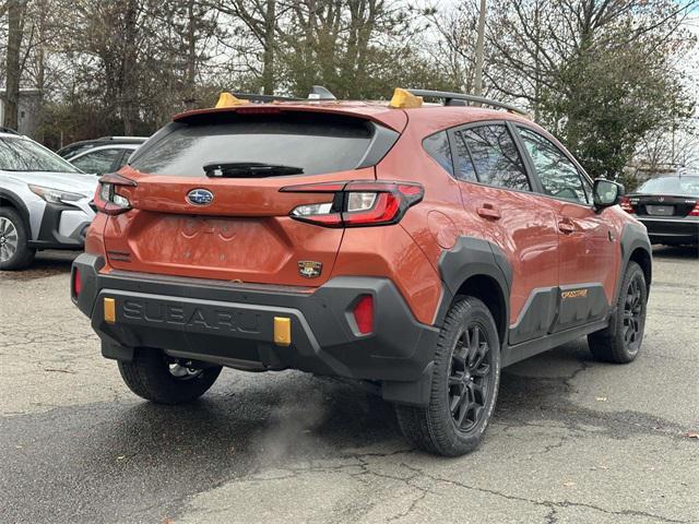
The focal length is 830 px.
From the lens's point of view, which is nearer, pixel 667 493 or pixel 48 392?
pixel 667 493

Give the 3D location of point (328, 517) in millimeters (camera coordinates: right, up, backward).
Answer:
(-85, -1022, -3307)

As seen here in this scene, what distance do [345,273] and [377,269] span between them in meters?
0.14

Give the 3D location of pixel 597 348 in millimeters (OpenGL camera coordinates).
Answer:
(1859, -650, -6203)

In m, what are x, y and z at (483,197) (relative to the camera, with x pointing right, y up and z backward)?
(0.69, 0.34, -4.29)

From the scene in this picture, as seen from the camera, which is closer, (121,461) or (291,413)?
(121,461)

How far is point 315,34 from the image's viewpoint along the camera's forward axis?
23.3 meters

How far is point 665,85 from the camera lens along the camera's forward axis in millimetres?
20641

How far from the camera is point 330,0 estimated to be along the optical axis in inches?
955

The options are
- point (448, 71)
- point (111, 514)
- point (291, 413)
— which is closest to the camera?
point (111, 514)

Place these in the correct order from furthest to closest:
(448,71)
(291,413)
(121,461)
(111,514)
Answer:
(448,71), (291,413), (121,461), (111,514)

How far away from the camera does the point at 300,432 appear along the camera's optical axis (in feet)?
14.5

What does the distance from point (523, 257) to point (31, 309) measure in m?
5.24

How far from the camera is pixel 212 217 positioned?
378 centimetres

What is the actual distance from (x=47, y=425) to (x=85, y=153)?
29.7ft

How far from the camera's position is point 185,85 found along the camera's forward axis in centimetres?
2352

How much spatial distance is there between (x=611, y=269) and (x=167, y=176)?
10.7ft

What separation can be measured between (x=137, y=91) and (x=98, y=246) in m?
20.5

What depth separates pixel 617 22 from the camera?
28078mm

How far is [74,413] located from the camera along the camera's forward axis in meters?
4.68

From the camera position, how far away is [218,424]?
14.9 feet

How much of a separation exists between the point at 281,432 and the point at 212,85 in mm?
20718

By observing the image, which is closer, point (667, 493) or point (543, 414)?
point (667, 493)
